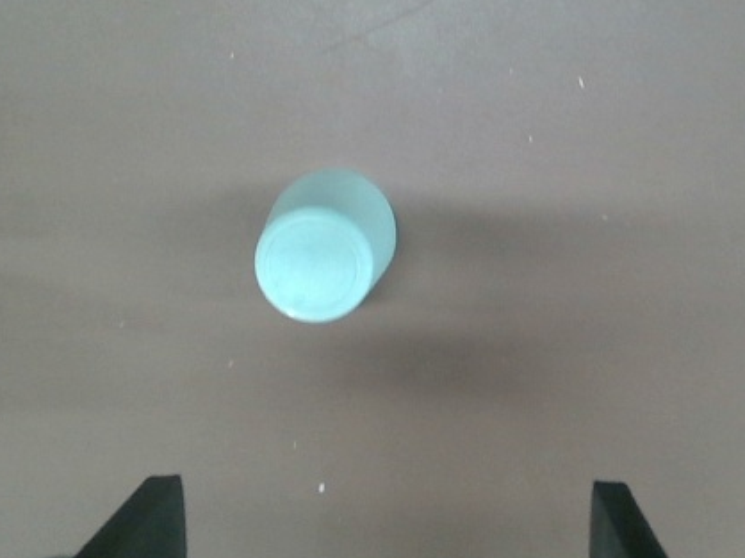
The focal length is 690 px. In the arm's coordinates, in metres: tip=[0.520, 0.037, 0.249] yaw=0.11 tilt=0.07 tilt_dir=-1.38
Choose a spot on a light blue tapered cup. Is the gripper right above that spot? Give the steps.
Light blue tapered cup: pixel (327, 243)
Spot straight below the gripper: (416, 268)
Offset right in the picture ≈ -0.040 m
Offset up in the picture ≈ 0.032 m
Picture right, in the arm's axes = (cos(yaw), sin(yaw)) = (cos(0.11), sin(0.11)) = (0.994, 0.110)
Picture up, in the arm's axes = (-sin(yaw), cos(yaw)) = (-0.110, 0.994)
Move = offset right × picture right + offset up × picture up = -0.040 × (0.994, 0.110) + 0.032 × (-0.110, 0.994) = (-0.043, 0.027) m
New position = tip + move = (0.520, 0.037) + (-0.043, 0.027) = (0.477, 0.064) m
Length of the move = √((-0.043)² + 0.027²) = 0.051 m
Lined up (within 0.02 m)? 0.051 ≥ 0.02, so no
